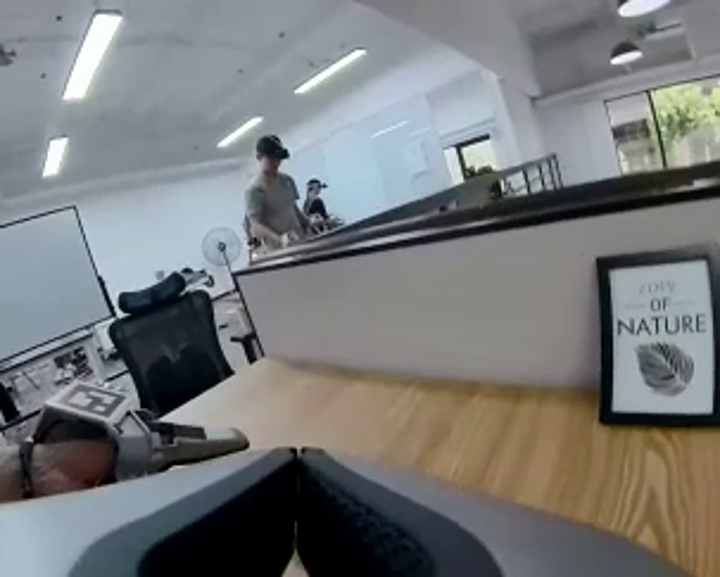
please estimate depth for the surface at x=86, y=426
about 23.5 centimetres
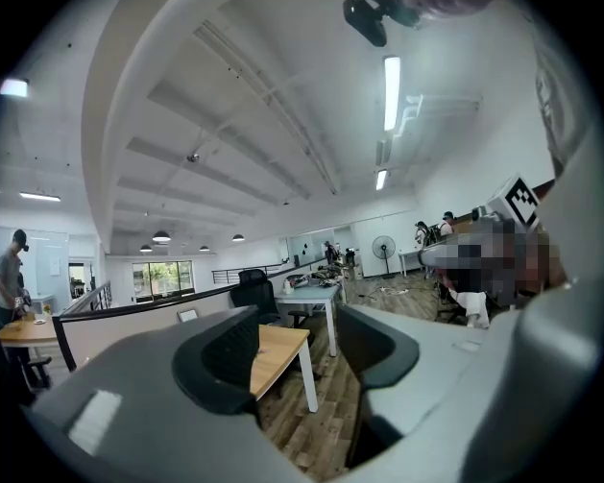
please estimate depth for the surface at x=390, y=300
about 274.9 centimetres
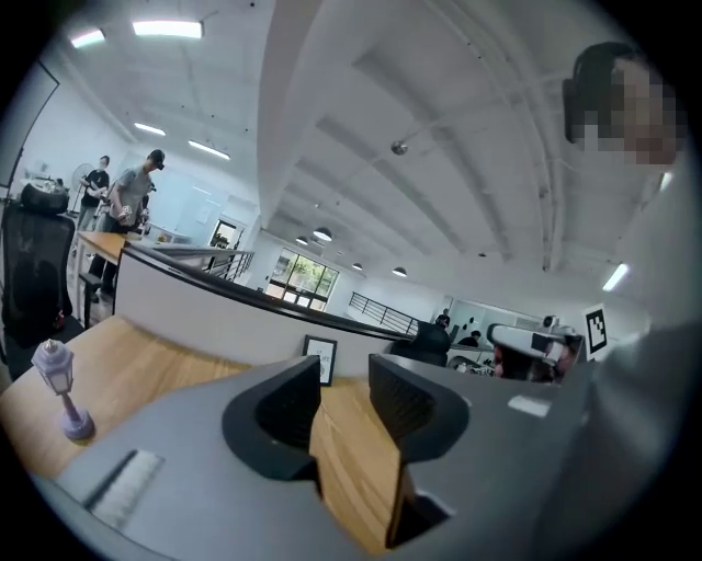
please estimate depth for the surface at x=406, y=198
about 363.4 centimetres
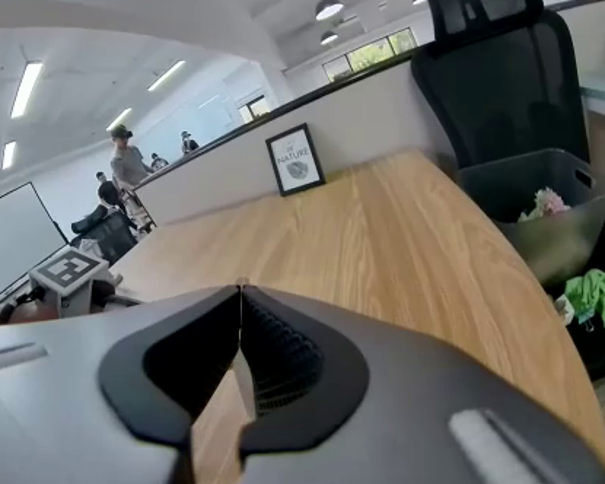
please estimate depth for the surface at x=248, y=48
about 275.2 centimetres
